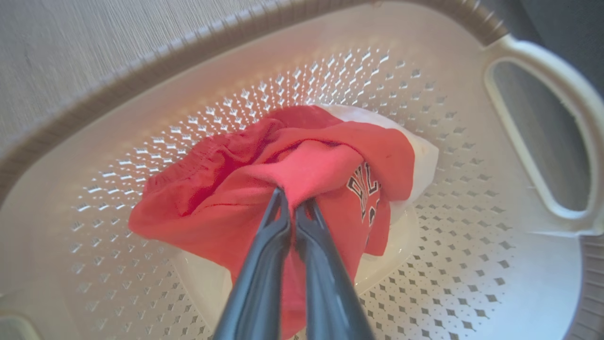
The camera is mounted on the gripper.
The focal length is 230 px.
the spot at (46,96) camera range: 26.5 cm
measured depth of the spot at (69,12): 27.8 cm
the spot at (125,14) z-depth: 28.3 cm
